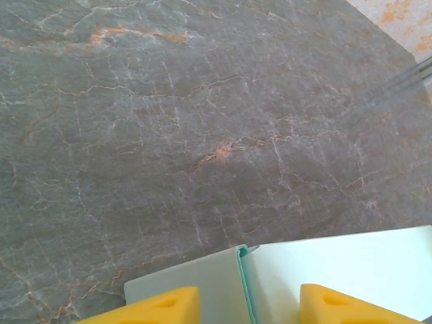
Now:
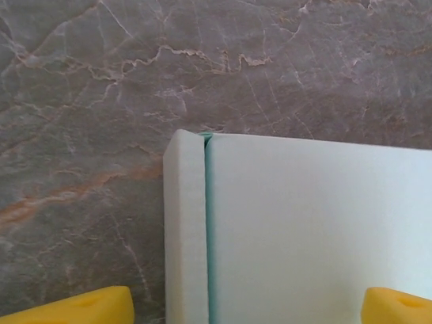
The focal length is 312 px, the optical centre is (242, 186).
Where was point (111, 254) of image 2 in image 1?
[156, 62]
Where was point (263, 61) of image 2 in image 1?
[219, 17]
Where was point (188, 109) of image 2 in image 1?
[188, 22]
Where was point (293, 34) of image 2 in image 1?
[233, 13]
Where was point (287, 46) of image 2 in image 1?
[230, 16]
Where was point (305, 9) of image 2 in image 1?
[238, 5]
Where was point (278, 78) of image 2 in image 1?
[227, 26]
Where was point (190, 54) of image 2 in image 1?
[188, 2]
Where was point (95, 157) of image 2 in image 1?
[149, 23]
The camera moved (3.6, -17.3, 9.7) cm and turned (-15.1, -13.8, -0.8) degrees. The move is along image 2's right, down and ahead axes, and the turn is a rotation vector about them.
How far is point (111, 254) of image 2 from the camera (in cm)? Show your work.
Match in image 1: (156, 62)
Lens distortion: small
With the camera's turn undone = (156, 62) rotated by (15.1, 13.8, 0.8) degrees = (229, -41)
Parallax in y = -41 - 254 = -295 px
Pixels from centre = -41 - 186 = -227 px
Depth = (focal length × move down - pixels from centre × move ahead) / parallax = (312 × (-17.3) - (-227) × 9.7) / (-295) = (-5397.6 - (-2201.9)) / (-295) = -3195.7 / (-295) = 10.8 cm
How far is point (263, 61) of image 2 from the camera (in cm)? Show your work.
Match in image 1: (219, 17)
Lens distortion: small
With the camera's turn undone = (219, 17) rotated by (15.1, 13.8, 0.8) degrees = (302, -114)
Parallax in y = -114 - 61 = -175 px
Pixels from centre = -114 - 186 = -300 px
Depth = (focal length × move down - pixels from centre × move ahead) / parallax = (312 × (-17.3) - (-300) × 9.7) / (-175) = (-5397.6 - (-2910)) / (-175) = -2487.6 / (-175) = 14.2 cm
